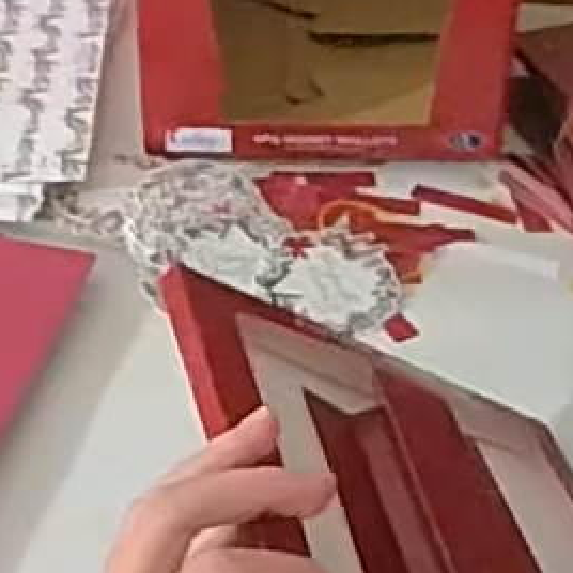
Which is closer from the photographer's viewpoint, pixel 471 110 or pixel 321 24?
pixel 471 110

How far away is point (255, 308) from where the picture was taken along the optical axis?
17.55 inches

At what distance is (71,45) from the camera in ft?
2.374

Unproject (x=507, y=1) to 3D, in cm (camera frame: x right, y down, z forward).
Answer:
(11.7, -15.1, 61.7)

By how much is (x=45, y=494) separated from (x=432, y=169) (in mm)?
304

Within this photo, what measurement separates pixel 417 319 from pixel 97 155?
204mm

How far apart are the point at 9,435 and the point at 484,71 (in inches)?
12.34

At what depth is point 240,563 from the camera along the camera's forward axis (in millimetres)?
303

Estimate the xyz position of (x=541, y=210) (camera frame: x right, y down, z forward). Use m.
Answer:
(0.142, -0.042, 0.661)

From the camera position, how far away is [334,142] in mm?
675

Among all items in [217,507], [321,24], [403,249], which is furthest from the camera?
[321,24]

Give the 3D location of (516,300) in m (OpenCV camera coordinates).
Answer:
(0.115, 0.006, 0.599)

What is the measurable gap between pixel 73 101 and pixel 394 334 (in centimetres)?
23.5

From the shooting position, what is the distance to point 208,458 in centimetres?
33.5

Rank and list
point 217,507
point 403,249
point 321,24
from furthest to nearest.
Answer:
point 321,24 → point 403,249 → point 217,507

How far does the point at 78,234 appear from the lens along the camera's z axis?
23.82 inches

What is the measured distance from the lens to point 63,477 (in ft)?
1.646

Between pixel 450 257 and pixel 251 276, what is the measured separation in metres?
0.104

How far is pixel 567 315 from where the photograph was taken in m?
0.589

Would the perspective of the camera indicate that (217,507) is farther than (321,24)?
No

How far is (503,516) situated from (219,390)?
0.131 metres

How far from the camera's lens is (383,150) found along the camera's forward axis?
0.689m
